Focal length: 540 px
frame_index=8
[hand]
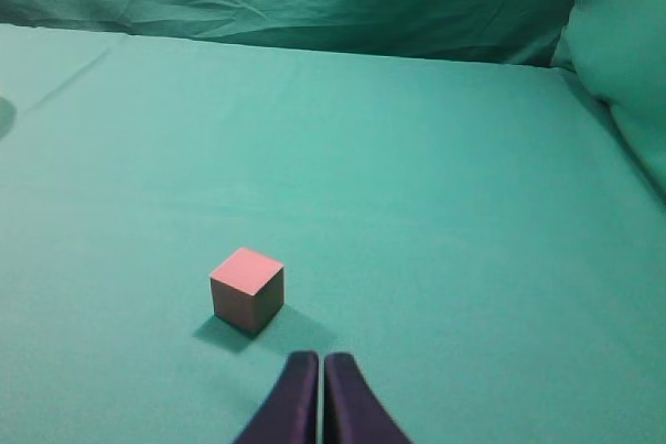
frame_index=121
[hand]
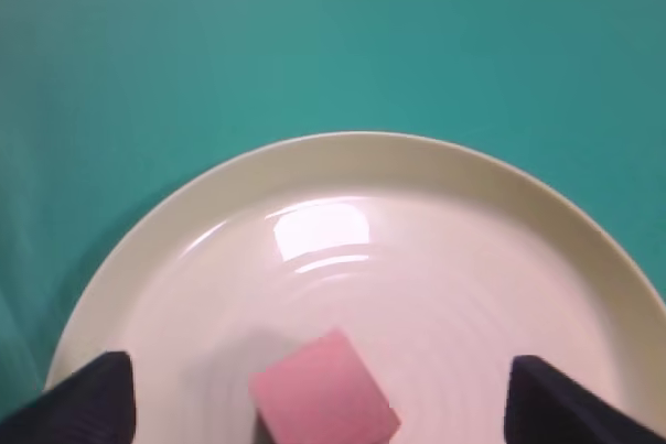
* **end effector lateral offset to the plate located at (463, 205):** Right by 5.8 cm
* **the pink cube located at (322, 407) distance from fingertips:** 2.7 cm
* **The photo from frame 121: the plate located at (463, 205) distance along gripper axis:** 8.9 cm
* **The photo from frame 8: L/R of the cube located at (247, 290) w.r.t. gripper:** Left
